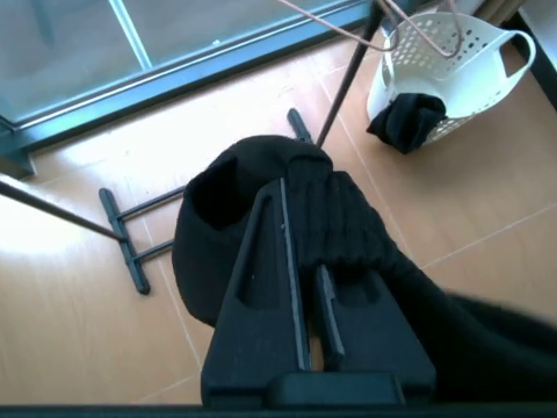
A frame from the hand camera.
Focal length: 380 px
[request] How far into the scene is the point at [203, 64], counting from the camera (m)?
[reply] 1.42
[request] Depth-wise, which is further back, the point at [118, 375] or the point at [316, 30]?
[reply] point at [316, 30]
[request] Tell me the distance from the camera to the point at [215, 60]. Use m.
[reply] 1.42
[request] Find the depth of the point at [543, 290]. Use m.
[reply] 1.37
